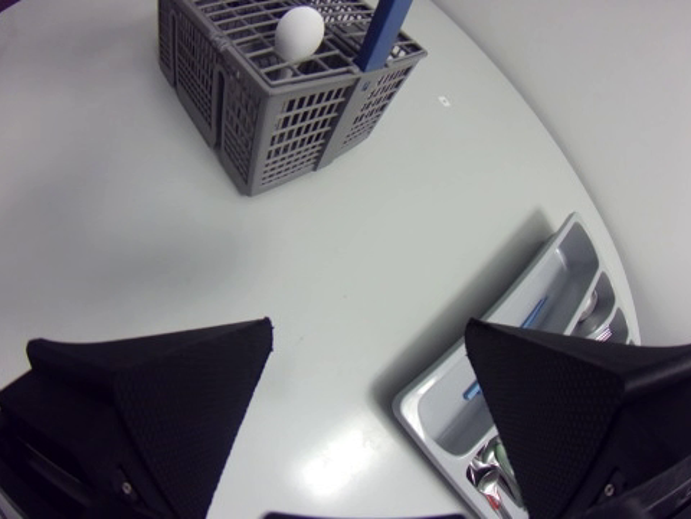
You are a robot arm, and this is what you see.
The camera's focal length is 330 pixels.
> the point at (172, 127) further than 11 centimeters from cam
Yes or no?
Yes.
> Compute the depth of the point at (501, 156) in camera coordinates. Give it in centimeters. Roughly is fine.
42 centimeters.
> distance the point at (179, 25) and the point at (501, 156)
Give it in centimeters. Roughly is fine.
44 centimeters.
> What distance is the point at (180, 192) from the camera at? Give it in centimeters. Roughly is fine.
25 centimeters.
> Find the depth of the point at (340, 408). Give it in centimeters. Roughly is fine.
24 centimeters.
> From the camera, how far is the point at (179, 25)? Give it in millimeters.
188 millimeters.
